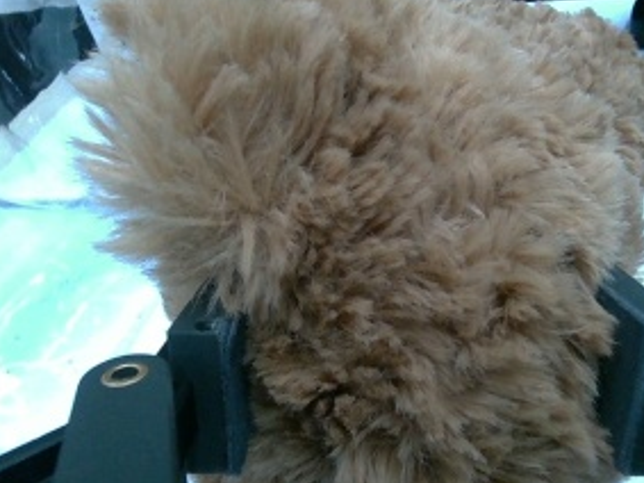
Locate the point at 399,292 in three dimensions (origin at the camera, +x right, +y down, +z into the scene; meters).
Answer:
(0.011, 0.007, 0.071)

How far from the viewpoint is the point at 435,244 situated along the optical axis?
0.073 m

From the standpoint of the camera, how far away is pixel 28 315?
0.982ft

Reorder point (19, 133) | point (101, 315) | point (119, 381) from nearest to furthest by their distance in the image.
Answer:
point (119, 381), point (101, 315), point (19, 133)

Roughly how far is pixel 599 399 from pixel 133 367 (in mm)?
72

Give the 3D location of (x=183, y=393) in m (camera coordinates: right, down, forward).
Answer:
(-0.019, 0.021, 0.070)

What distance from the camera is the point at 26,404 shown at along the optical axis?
0.258 meters

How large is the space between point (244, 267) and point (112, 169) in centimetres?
2.6

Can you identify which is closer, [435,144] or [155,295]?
[435,144]

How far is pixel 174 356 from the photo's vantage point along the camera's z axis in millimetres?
72

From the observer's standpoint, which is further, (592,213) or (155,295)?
(155,295)

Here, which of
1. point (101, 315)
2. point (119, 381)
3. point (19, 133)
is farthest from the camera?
point (19, 133)

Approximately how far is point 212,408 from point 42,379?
0.238m

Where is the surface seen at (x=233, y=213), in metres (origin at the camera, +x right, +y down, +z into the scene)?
(-0.013, -0.004, 0.075)

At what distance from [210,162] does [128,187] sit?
1.4 centimetres

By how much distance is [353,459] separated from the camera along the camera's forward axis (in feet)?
0.236

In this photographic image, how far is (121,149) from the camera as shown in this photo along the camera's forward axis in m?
0.079

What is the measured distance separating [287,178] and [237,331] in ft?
0.079

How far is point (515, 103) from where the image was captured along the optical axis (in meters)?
0.086

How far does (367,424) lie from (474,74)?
0.062 meters

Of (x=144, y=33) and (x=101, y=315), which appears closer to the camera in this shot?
(x=144, y=33)

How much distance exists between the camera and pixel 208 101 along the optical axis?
0.241ft

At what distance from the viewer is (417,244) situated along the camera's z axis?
0.240 ft
